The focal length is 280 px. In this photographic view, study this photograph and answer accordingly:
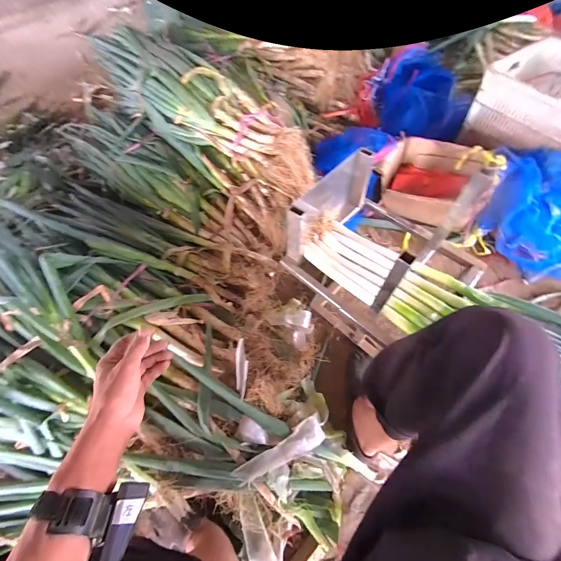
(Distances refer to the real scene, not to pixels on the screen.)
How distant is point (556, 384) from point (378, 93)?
4.731ft

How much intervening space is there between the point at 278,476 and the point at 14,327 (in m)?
0.813

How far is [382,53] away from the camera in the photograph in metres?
1.360

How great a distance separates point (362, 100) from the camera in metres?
1.362

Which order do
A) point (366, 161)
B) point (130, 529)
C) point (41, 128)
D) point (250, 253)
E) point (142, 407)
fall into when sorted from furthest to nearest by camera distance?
point (41, 128) > point (250, 253) > point (366, 161) > point (142, 407) > point (130, 529)

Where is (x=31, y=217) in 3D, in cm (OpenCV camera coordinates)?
(-97.2, -24.8, 110.7)

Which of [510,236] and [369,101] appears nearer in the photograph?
[510,236]

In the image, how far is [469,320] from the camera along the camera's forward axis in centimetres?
35.6

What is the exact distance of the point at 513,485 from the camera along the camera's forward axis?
0.302 metres

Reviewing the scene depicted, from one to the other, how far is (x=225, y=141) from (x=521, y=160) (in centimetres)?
101.8

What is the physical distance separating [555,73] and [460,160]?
685mm

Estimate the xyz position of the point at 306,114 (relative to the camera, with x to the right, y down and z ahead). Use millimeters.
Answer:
(121, -762, 1294)

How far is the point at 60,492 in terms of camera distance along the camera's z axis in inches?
11.74

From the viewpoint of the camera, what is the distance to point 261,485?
2.069 ft

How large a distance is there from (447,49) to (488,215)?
145.5cm

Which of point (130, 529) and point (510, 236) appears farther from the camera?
point (510, 236)

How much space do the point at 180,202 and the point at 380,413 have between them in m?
0.951

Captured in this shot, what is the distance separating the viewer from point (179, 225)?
105.0cm

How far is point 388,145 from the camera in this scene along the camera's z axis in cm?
101.8

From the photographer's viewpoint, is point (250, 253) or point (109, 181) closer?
point (250, 253)

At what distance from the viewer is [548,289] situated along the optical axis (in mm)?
964

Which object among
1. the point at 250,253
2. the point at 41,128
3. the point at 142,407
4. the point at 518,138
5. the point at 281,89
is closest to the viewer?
the point at 142,407

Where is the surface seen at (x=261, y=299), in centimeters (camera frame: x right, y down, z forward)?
(-6.1, 6.1, 88.5)
